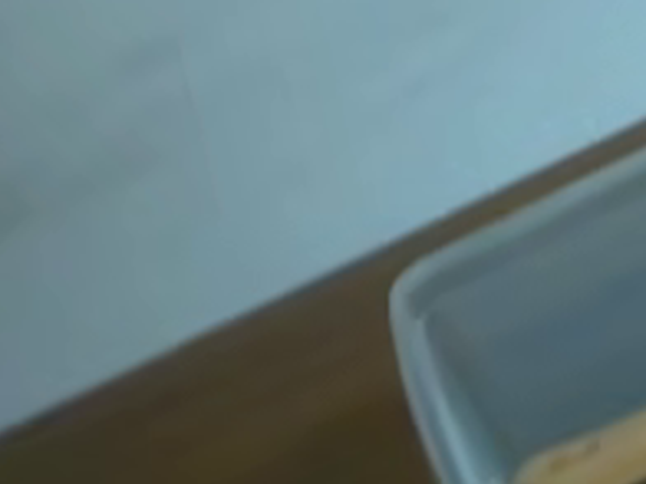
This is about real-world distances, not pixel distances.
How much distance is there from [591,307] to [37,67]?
35.3 cm

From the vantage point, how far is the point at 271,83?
0.623 m

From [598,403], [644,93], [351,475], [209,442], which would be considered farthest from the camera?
[644,93]

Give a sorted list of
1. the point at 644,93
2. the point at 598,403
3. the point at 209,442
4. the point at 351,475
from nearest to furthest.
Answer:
the point at 598,403, the point at 351,475, the point at 209,442, the point at 644,93

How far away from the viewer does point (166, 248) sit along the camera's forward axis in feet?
2.151

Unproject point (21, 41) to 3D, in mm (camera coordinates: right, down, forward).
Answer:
(-167, -112, 602)

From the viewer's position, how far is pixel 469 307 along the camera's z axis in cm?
39.7

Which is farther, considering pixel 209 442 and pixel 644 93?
pixel 644 93

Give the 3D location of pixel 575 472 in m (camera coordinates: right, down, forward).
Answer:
(0.090, 0.082, 0.381)

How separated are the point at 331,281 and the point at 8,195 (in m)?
0.196

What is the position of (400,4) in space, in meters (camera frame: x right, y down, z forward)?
(0.045, -0.137, 0.611)

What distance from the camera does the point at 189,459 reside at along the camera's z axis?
1.850 ft

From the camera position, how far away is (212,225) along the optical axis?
653 millimetres

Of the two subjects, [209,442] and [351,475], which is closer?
[351,475]

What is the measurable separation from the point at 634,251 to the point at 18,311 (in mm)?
402

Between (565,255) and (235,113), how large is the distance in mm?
283

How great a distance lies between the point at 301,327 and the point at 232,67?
0.509ft

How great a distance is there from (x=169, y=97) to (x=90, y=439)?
0.662 feet

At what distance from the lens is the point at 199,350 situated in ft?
2.169

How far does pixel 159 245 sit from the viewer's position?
2.147 feet

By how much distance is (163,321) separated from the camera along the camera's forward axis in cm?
67.4

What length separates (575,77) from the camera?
637mm
